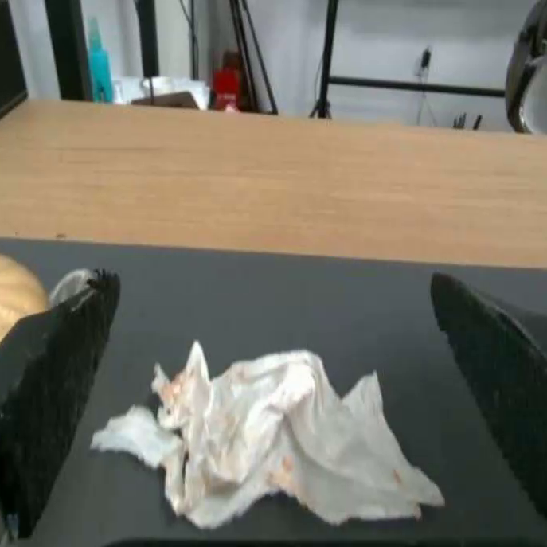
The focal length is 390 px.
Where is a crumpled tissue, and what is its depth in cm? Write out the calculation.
Position in the image: (266, 439)
Edges: (92, 438), (390, 429)
Size in pixels = sqrt((390 - 92)**2 + (438 - 429)**2) = 298 px
Physical size ~ 14.2 cm
Distance from the camera = focal length * physical size / size in pixels = 390 * 14.2 / 298 = 18.6 cm
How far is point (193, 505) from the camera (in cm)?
16.7
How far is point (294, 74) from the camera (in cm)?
258.5
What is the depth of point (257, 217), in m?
0.34
